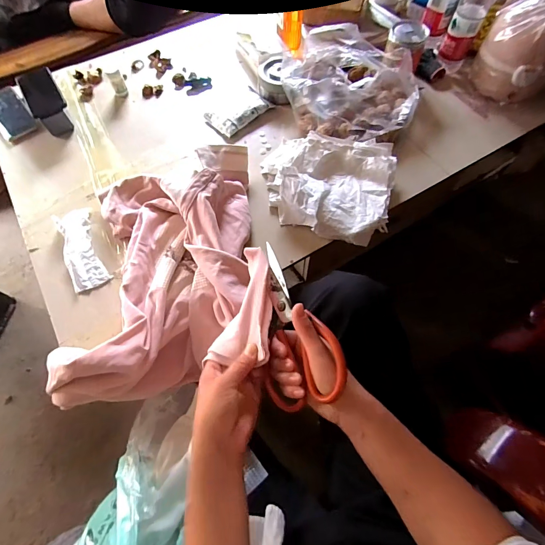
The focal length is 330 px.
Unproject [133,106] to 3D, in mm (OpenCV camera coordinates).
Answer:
(-322, -383, 764)

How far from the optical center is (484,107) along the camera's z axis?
2.412 ft

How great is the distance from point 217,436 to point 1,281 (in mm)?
1094

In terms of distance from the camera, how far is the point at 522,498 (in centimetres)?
35.3

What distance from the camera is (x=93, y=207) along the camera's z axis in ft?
2.130

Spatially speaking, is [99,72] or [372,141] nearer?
[372,141]

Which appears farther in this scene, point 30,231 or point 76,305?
point 30,231

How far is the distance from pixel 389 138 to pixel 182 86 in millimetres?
491

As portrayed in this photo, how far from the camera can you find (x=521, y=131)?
0.710 m

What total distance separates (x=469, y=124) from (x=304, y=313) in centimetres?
63.5

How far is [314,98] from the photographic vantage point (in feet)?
2.231

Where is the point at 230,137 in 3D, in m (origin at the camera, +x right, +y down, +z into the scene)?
(-0.092, -0.293, 0.717)

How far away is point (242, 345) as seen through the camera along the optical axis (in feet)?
1.301

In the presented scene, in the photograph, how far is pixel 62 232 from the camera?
1.995 feet

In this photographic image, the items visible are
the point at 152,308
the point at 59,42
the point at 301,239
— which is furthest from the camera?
the point at 59,42

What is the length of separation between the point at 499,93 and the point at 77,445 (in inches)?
51.60

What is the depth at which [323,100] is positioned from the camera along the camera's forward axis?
71.0cm

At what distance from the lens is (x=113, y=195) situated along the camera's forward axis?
61.9cm

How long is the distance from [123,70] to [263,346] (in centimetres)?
80.4

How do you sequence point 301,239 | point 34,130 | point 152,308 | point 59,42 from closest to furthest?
1. point 152,308
2. point 301,239
3. point 34,130
4. point 59,42

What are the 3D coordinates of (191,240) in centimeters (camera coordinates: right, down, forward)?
(-14.2, -5.7, 58.1)

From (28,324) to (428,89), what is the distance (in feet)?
4.163

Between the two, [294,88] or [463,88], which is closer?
[294,88]
